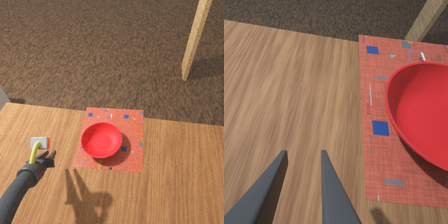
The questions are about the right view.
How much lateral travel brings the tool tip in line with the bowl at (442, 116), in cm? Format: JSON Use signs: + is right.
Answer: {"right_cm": 18.1}
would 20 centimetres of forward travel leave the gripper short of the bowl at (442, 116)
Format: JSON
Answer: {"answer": false}
